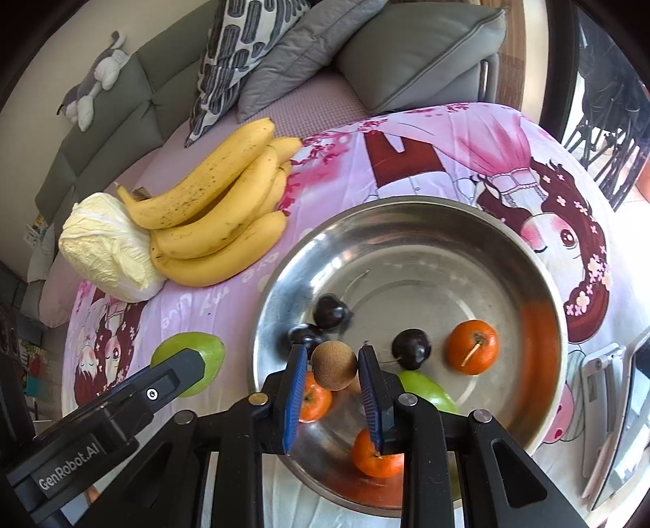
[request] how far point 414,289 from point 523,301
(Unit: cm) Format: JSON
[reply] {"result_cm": 9.1}
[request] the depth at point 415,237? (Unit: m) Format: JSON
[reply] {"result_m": 0.199}
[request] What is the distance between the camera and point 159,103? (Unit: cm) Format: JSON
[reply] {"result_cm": 62.2}
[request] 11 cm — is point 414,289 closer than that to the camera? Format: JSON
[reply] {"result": false}
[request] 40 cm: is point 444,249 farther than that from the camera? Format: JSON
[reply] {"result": false}
